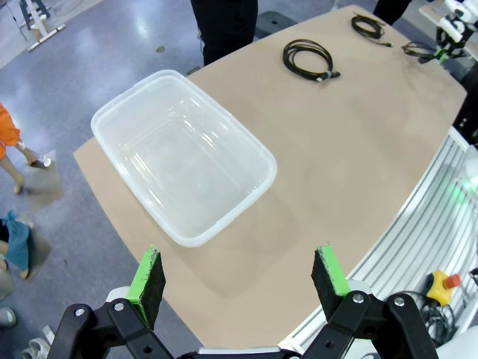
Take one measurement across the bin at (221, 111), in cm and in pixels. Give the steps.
Real size ≈ 21.7 cm
Opposite edges: (133, 193), (228, 111)
Size in pixels = sqrt((228 - 133)^2 + (193 - 111)^2) = 125 px
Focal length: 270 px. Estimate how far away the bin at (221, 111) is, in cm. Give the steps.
Depth = focal length * real size / size in pixels = 270 * 21.7 / 125 = 46.9 cm
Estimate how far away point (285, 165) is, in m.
0.568
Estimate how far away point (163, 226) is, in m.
0.383
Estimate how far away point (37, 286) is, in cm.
122.4
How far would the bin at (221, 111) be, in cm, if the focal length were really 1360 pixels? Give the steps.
Depth = focal length * real size / size in pixels = 1360 * 21.7 / 125 = 236.1 cm
